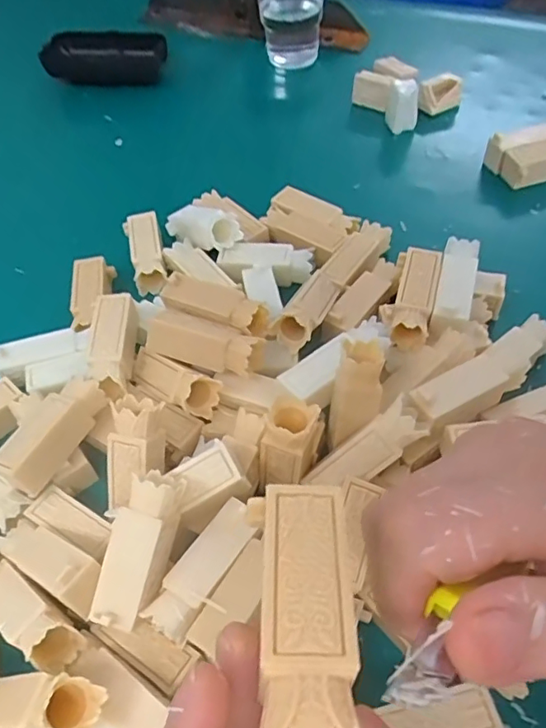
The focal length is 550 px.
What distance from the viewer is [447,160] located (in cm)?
42.9

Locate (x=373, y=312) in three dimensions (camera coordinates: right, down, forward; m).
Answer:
(0.060, -0.029, 0.332)

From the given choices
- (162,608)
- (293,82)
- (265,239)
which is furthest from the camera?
(293,82)

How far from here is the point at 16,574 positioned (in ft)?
0.774

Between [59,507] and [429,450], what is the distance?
181mm

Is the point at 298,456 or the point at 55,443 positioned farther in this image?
the point at 55,443

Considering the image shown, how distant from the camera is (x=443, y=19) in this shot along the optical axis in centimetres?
55.4

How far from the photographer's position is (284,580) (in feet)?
0.378

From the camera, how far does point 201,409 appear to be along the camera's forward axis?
285mm

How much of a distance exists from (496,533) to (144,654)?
0.532ft

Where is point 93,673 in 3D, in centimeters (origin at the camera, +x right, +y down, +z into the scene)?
(-7.1, 12.2, 20.5)

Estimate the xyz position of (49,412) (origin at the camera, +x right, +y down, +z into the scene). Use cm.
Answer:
(-11.0, 2.5, 27.3)

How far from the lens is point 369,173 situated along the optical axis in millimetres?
437

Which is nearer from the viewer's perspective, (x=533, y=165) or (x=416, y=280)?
(x=416, y=280)

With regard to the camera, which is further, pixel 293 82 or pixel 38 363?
pixel 293 82

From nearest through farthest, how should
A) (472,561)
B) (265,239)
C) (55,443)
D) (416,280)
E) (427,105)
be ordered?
(472,561) → (55,443) → (416,280) → (265,239) → (427,105)

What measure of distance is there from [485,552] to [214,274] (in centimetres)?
26.9

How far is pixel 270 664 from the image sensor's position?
0.331ft

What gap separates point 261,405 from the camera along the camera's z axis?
0.948 feet

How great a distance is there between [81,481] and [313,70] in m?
0.436

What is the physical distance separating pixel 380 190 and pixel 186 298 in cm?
19.0

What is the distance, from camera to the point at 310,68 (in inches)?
21.37

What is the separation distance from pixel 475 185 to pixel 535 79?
15.1cm
